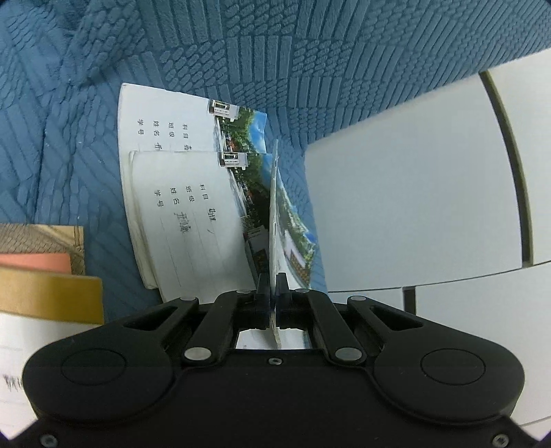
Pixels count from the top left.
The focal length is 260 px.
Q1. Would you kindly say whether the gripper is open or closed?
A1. Closed, or nearly so

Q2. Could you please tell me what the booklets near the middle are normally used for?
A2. Reading

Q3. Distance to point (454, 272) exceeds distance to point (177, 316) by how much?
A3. approx. 29.2 centimetres

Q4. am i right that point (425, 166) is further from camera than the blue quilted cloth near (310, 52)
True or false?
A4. true

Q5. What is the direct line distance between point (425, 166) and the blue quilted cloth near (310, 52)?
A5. approx. 29.0 centimetres

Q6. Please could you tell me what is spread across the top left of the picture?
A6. A blue quilted cloth

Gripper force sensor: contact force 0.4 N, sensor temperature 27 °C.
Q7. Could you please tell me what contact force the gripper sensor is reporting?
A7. The gripper sensor is reporting a contact force of 0.4 N.

